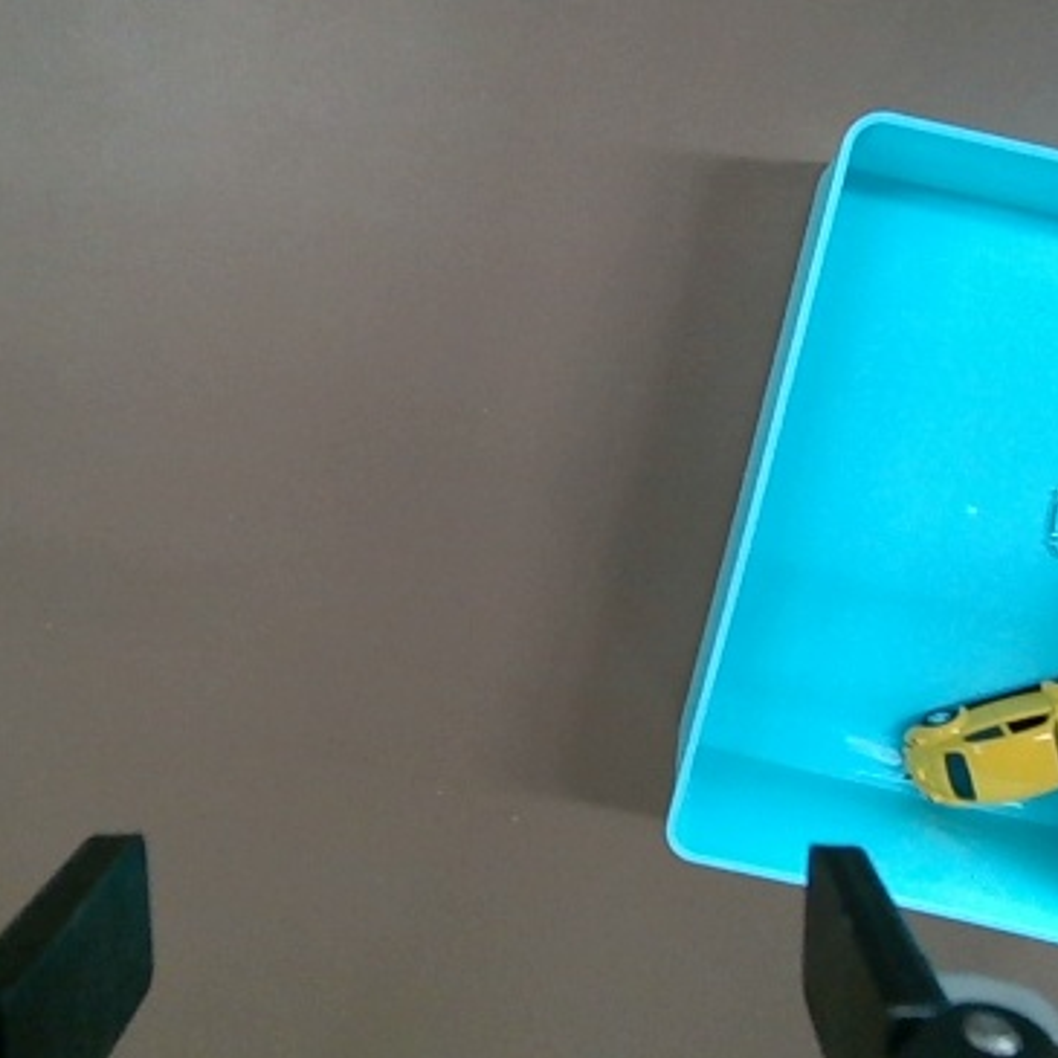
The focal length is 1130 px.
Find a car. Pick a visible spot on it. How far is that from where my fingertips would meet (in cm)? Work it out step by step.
Where the fingertips would meet: pixel (486, 867), depth ≈ 16.4 cm
Car: pixel (1018, 740), depth ≈ 53.8 cm
Forward = object depth - fingertip depth = 53.8 - 16.4 = 37.4 cm
Right of the fingertips ≈ 23.2 cm
Down from the fingertips ≈ 7.6 cm
Distance = √(forward² + right² + down²) = √(37.4² + 23.2² + 7.6²) = 44.7 cm
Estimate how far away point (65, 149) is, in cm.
55.0
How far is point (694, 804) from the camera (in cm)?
52.1
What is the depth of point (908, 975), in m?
0.115
